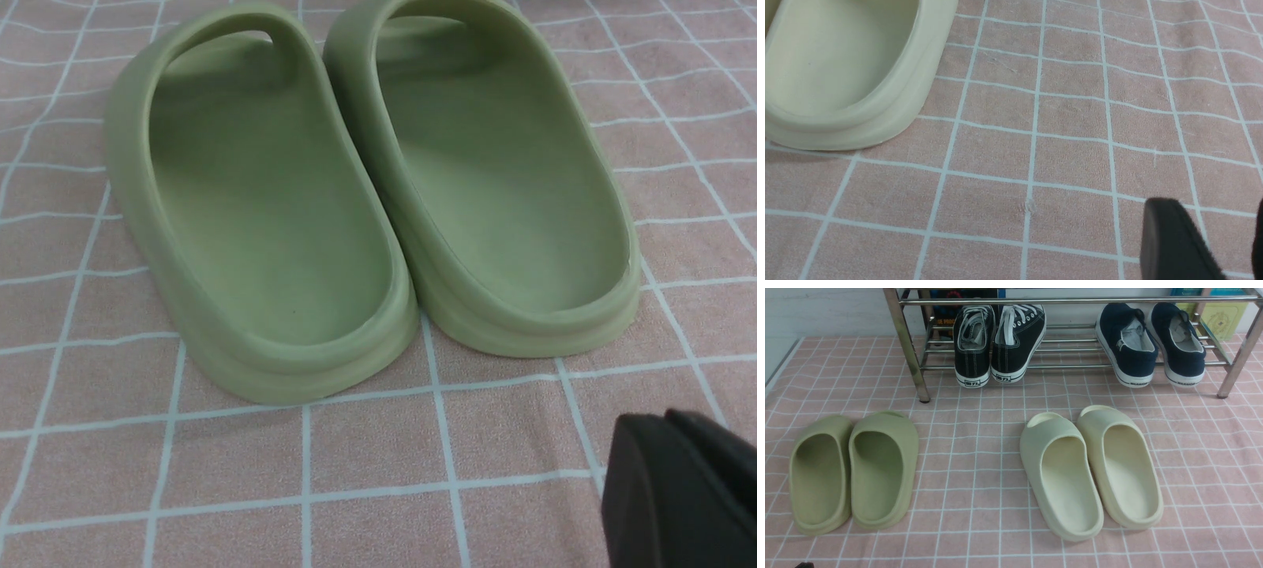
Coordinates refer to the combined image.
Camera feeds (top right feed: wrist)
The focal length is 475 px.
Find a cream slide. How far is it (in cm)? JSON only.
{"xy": [850, 41], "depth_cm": 32.3}
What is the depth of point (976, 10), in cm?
38.6
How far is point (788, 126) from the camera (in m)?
0.256
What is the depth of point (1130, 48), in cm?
36.2
